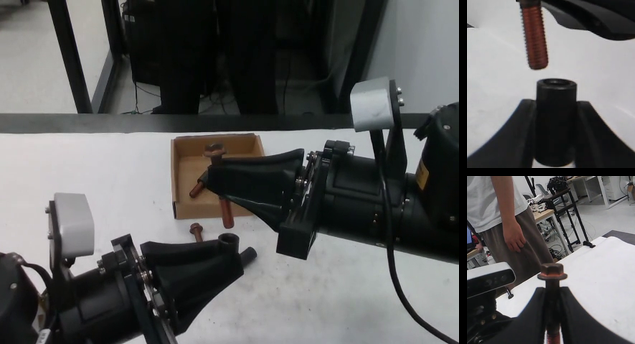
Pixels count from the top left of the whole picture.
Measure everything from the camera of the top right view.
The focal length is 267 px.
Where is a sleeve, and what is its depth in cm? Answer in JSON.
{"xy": [556, 93], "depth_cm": 10.7}
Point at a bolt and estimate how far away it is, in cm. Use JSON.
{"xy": [534, 34], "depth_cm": 11.0}
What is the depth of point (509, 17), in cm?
81.4
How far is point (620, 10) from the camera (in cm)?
12.3
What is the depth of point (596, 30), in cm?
15.9
